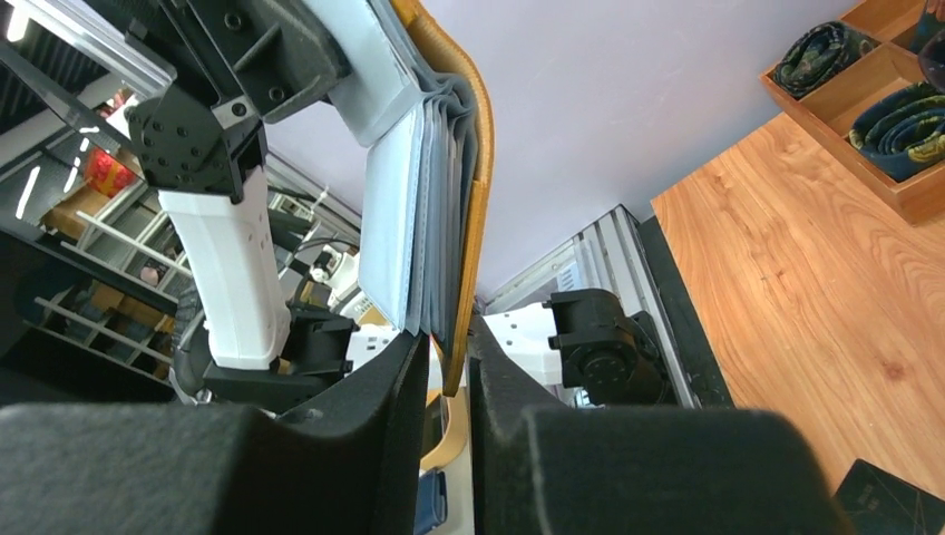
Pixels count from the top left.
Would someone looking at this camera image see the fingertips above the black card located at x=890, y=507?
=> Yes.
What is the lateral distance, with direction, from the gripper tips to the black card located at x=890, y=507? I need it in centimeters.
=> Should be 29 centimeters to the right.
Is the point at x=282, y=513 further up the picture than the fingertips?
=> No.
